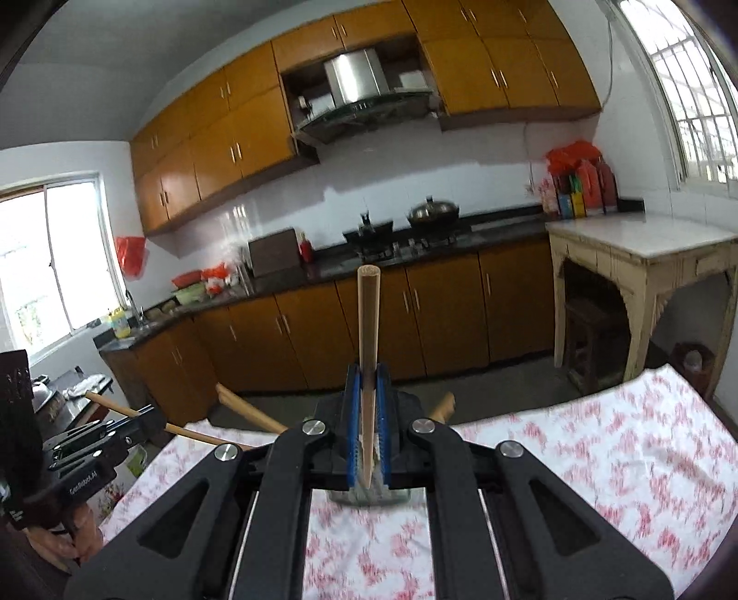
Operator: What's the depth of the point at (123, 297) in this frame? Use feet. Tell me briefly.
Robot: The estimated depth of the point at (123, 297) from the camera is 5.4 ft.
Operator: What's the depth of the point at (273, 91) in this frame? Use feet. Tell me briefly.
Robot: The estimated depth of the point at (273, 91) from the camera is 4.5 ft.
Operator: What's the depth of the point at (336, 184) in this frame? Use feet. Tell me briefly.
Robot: The estimated depth of the point at (336, 184) from the camera is 6.3 ft.
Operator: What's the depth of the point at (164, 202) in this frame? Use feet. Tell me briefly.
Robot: The estimated depth of the point at (164, 202) from the camera is 5.8 ft.
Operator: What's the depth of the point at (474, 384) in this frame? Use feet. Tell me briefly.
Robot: The estimated depth of the point at (474, 384) from the camera is 4.9 ft.
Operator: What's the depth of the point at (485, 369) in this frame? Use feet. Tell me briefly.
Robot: The estimated depth of the point at (485, 369) from the camera is 5.2 ft.
